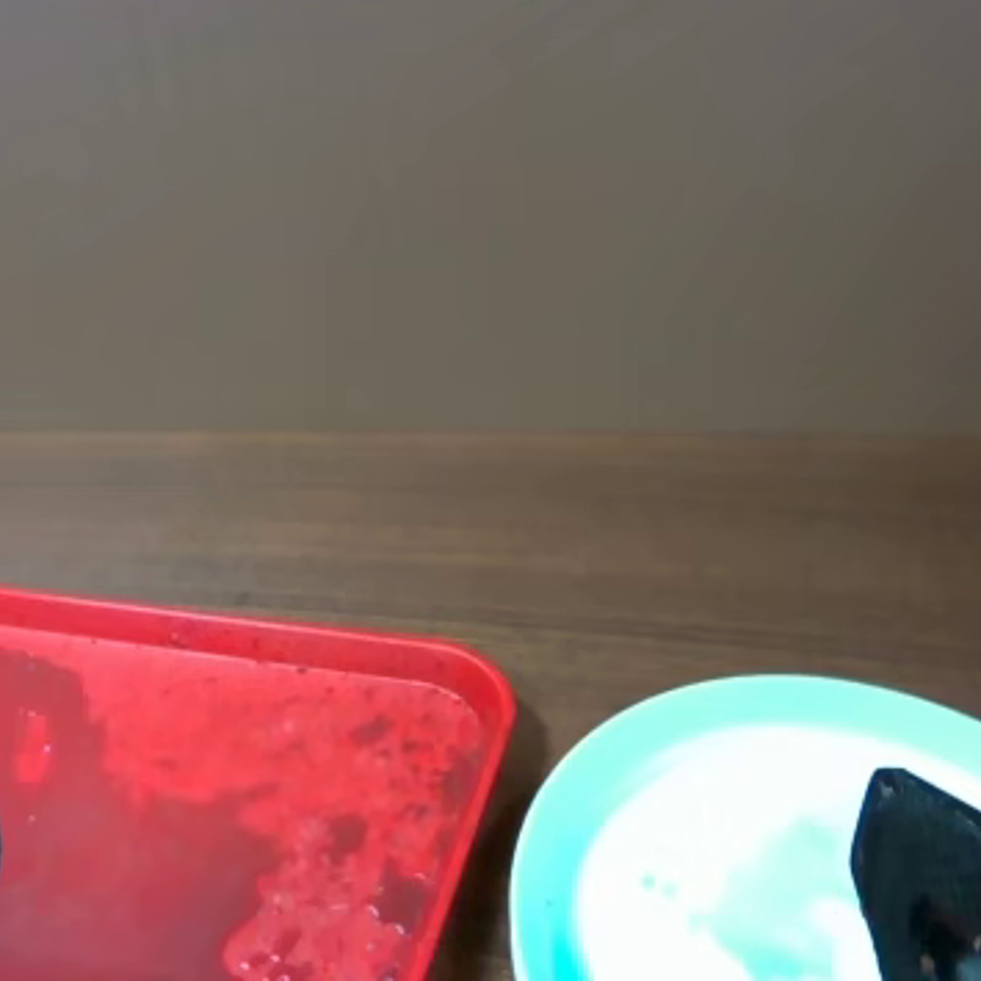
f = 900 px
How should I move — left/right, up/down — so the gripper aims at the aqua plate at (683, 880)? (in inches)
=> 3.2 to the right and 6.3 down
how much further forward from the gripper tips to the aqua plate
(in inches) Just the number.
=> 5.2
